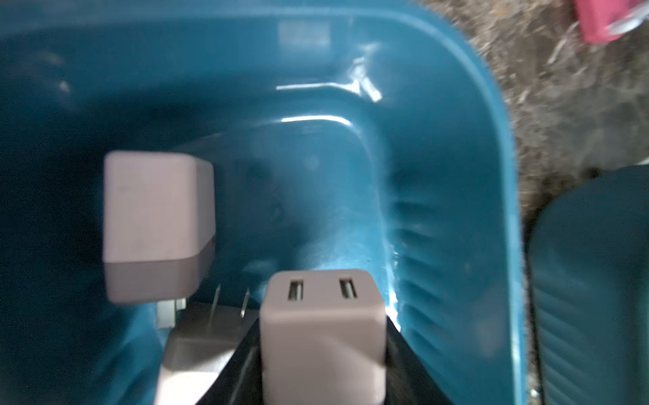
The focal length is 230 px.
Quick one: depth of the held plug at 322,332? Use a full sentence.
The range from the camera to the held plug at 322,332 is 68 mm.
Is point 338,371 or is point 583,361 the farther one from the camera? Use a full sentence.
Of point 338,371 and point 583,361, the camera is farther from point 583,361.
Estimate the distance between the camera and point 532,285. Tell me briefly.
The camera's distance to point 532,285 comes out to 174 mm.
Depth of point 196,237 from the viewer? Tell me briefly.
Point 196,237 sits 83 mm from the camera.
